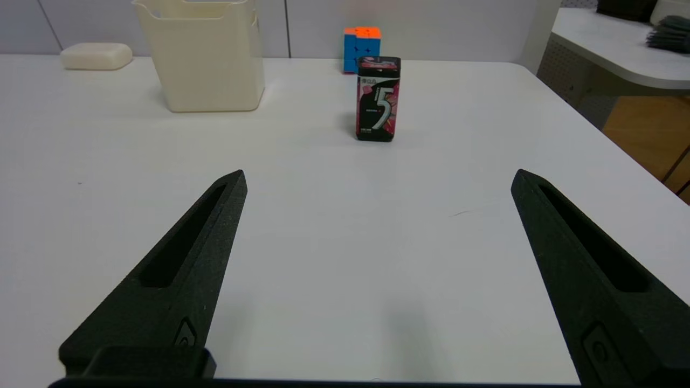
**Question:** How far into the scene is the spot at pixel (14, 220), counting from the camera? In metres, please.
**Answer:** From the viewpoint of this photo, the spot at pixel (14, 220) is 0.280 m away.

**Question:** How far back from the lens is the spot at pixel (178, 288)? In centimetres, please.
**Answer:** From where the picture was taken, the spot at pixel (178, 288) is about 7.1 cm away.

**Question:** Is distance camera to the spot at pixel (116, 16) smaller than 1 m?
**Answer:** yes

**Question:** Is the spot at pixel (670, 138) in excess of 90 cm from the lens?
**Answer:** yes

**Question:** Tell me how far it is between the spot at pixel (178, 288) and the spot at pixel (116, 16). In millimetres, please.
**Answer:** The spot at pixel (116, 16) lies at a distance from the spot at pixel (178, 288) of about 699 mm.

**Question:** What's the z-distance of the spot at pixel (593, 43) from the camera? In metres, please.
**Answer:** Looking through the camera, the spot at pixel (593, 43) is about 0.719 m away.

